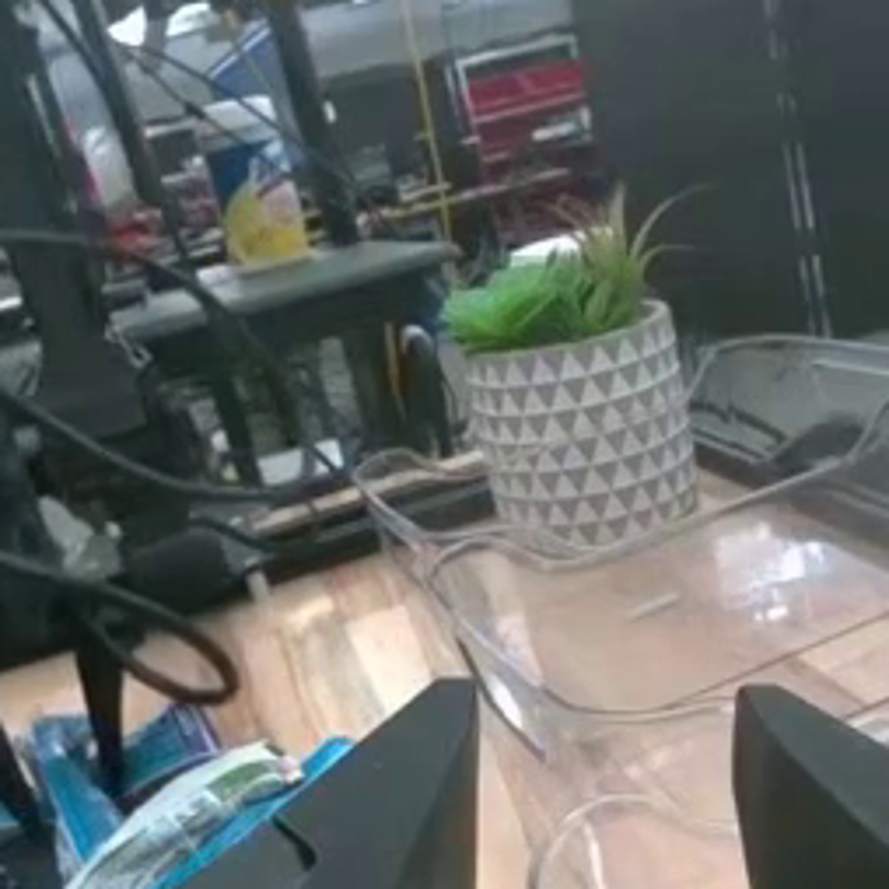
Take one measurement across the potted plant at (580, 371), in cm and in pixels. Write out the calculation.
True span ≈ 12.8 cm
Edge pixels: (466, 383), (678, 362)
Apparent span = sqrt((678 - 466)^2 + (383 - 362)^2) = 213 px
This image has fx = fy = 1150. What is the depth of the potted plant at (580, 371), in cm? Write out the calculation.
Distance = focal length * true span / apparent span = 1150 * 12.8 / 213 = 69.1 cm
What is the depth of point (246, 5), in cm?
162.2
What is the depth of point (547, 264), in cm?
68.2
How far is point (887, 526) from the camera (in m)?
0.589
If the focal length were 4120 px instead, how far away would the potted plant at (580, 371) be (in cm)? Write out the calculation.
Distance = focal length * true span / apparent span = 4120 * 12.8 / 213 = 247.6 cm
